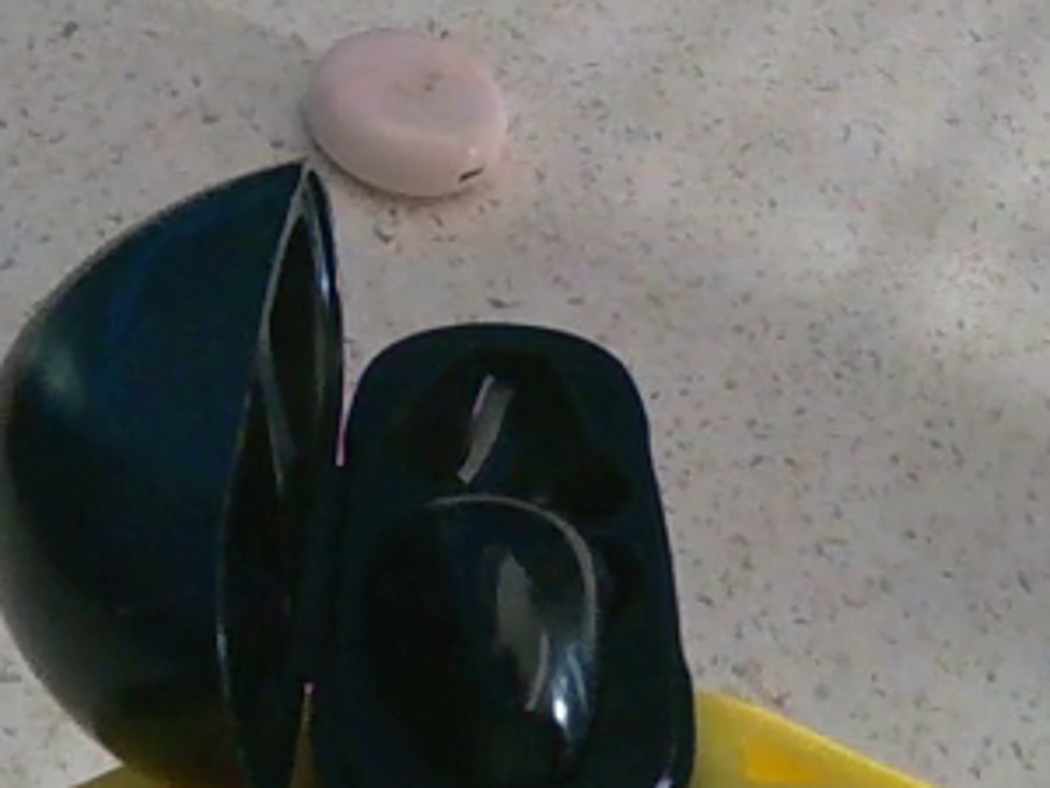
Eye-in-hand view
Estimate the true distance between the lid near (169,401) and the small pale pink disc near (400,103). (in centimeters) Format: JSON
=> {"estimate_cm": 26.3}
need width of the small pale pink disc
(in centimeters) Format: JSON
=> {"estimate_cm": 4.9}
